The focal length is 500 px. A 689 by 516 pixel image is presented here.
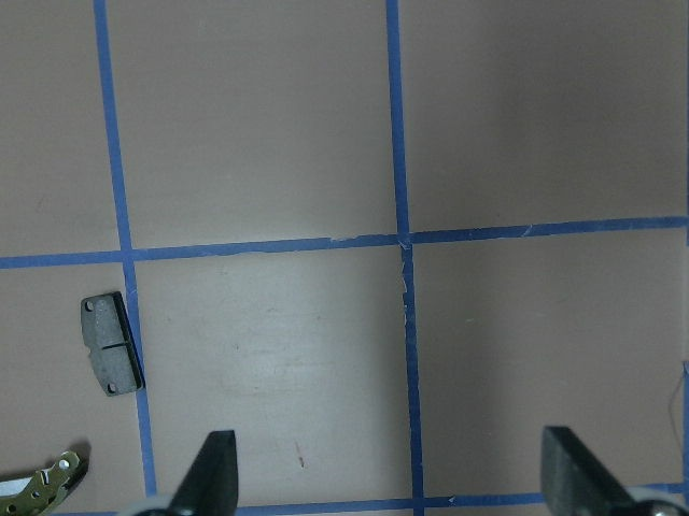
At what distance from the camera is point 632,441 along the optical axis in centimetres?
44.1

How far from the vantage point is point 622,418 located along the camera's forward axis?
439 millimetres

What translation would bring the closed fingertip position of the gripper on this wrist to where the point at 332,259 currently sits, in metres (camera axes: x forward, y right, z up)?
(0.269, -0.026, 0.058)

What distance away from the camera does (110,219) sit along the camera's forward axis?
430 millimetres

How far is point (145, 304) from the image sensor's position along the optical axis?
437 millimetres

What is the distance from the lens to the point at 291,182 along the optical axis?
16.68 inches

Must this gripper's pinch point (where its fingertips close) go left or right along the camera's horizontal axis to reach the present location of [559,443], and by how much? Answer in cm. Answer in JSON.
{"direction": "right", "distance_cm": 4.4}

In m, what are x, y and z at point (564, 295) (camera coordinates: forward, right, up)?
(0.429, 0.186, -0.030)

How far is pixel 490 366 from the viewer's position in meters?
0.437

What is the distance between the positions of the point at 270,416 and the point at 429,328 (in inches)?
6.34

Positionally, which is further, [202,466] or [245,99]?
[245,99]

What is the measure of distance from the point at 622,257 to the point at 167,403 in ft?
1.365

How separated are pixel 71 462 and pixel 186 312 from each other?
166 mm

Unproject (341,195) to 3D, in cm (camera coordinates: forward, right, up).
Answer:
(42.4, -0.5, 5.5)

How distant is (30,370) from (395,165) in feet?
1.215

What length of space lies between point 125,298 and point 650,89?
0.477 metres

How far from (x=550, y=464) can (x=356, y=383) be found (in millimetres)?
310

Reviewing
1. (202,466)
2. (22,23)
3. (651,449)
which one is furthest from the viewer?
(651,449)

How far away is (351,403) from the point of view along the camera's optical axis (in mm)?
442

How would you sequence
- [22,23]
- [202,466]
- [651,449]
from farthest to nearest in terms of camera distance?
[651,449], [22,23], [202,466]

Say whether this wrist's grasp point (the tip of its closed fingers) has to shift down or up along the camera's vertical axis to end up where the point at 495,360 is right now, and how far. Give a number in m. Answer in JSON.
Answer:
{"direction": "down", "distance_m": 0.031}

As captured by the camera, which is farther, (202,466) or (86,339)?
(86,339)

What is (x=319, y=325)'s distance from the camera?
43.6 centimetres

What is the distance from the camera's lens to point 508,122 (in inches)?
16.33

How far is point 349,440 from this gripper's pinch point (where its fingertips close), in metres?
0.304

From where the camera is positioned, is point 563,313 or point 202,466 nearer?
point 202,466

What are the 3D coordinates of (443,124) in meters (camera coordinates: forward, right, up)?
(0.416, 0.080, 0.113)
